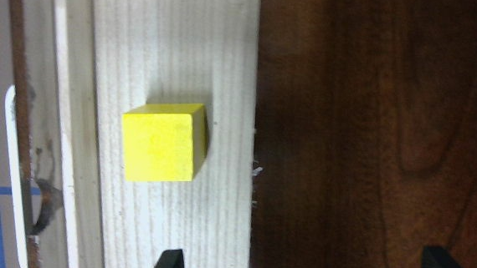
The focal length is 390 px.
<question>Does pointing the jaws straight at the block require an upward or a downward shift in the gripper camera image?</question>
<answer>up</answer>
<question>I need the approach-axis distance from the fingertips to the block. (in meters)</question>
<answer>0.120</answer>
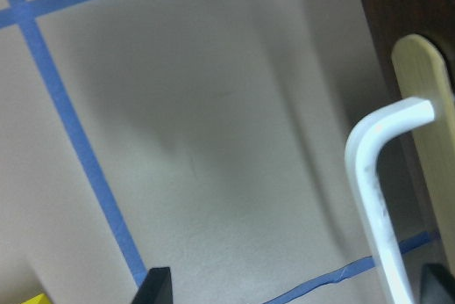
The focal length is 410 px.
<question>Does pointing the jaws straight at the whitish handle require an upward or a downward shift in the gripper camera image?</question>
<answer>up</answer>
